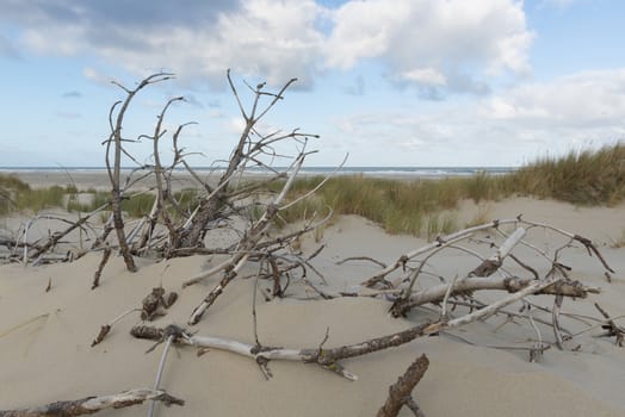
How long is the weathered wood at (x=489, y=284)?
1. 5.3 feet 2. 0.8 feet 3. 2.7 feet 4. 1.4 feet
3.
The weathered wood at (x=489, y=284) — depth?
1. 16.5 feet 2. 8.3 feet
2.
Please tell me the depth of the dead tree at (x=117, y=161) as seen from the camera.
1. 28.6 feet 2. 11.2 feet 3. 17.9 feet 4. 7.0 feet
2.
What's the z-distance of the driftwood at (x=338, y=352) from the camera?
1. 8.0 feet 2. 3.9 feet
1.
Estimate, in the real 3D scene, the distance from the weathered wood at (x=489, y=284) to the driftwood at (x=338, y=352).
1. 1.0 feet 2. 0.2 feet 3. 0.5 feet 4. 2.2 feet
4.
